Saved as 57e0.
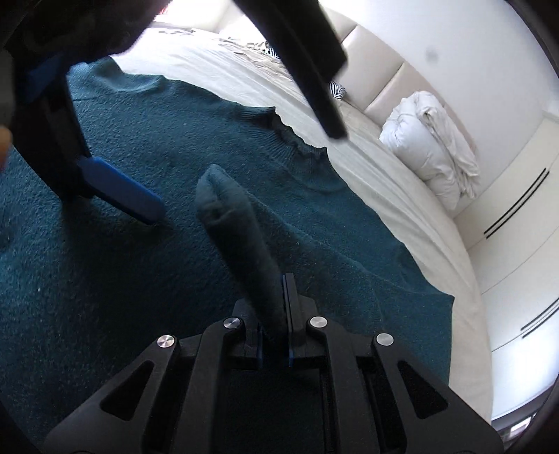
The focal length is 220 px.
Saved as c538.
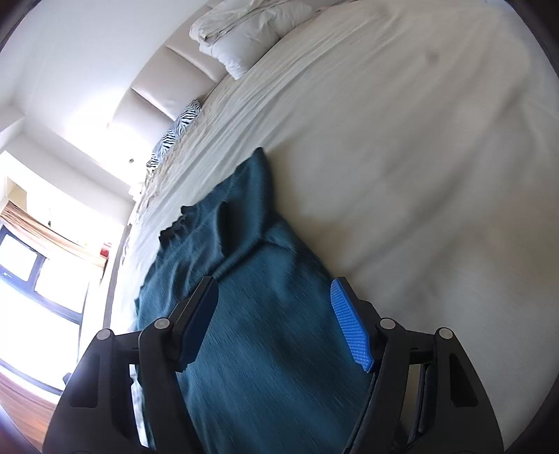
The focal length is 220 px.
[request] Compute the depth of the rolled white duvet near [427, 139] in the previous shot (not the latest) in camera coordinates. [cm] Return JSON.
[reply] {"answer_cm": 77.3}
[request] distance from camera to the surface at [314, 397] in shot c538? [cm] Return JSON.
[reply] {"answer_cm": 12.5}
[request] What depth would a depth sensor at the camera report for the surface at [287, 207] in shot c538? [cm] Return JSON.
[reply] {"answer_cm": 24.7}
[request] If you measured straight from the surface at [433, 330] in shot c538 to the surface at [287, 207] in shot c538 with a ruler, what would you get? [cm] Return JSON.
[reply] {"answer_cm": 19.2}
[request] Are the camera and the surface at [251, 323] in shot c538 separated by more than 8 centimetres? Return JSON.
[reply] {"answer": true}
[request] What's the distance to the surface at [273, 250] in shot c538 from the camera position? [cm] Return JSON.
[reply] {"answer_cm": 22.2}
